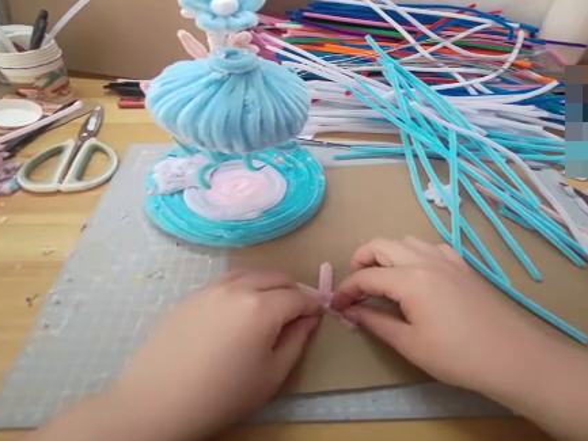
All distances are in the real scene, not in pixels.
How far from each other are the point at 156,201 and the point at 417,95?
0.939ft

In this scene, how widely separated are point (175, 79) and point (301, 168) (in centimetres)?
19.1

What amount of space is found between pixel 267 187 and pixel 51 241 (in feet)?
0.609

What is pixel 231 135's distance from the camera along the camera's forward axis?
23.1 cm

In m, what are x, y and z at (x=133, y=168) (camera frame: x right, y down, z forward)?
(-0.161, -0.068, 0.433)

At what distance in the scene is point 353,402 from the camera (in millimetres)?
312

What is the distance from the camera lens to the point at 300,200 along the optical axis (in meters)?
0.377

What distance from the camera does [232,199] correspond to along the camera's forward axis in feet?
1.216

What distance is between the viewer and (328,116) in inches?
18.65

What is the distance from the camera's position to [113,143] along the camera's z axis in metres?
0.453

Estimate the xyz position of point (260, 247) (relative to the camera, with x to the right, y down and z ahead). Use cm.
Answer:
(-2.8, 2.6, 37.8)

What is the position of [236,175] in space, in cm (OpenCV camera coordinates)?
(-5.3, -5.3, 39.5)

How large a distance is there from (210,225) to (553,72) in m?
0.560

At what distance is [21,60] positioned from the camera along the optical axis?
1.412 feet

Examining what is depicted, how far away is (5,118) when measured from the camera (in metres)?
0.450

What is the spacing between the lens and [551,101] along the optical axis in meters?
0.453
